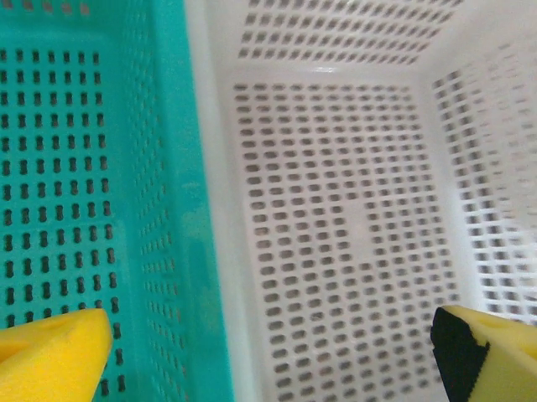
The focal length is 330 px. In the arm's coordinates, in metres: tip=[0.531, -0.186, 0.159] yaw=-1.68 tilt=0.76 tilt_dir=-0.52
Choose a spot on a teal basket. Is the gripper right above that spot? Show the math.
Teal basket: at (105, 208)
Spot straight below the gripper: (199, 298)
Gap right in the picture: about -0.061 m
Gap up in the picture: about 0.056 m
Picture right, in the arm's axes = (cos(yaw), sin(yaw)) = (cos(-1.68), sin(-1.68)) = (-0.109, -0.994)
Picture up, in the arm's axes = (-sin(yaw), cos(yaw)) = (0.994, -0.109)
Move = gap right * picture right + gap up * picture up = -0.061 * (-0.109, -0.994) + 0.056 * (0.994, -0.109) = (0.062, 0.055) m
Goal = tip + move = (0.531, -0.186) + (0.062, 0.055) = (0.593, -0.131) m
Length of the move = sqrt(0.062^2 + 0.055^2) = 0.083 m
Lined up (within 0.02 m)? 0.083 >= 0.02, so no
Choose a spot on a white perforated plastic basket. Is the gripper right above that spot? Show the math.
White perforated plastic basket: at (370, 125)
Spot straight below the gripper: (199, 298)
Gap right in the picture: about 0.140 m
Gap up in the picture: about 0.140 m
Picture right, in the arm's axes = (cos(yaw), sin(yaw)) = (cos(-1.68), sin(-1.68)) = (-0.109, -0.994)
Picture up, in the arm's axes = (-sin(yaw), cos(yaw)) = (0.994, -0.109)
Move = gap right * picture right + gap up * picture up = 0.140 * (-0.109, -0.994) + 0.140 * (0.994, -0.109) = (0.124, -0.154) m
Goal = tip + move = (0.531, -0.186) + (0.124, -0.154) = (0.655, -0.340) m
Length of the move = sqrt(0.124^2 + (-0.154)^2) = 0.198 m
Lined up (within 0.02 m)? 0.198 >= 0.02, so no
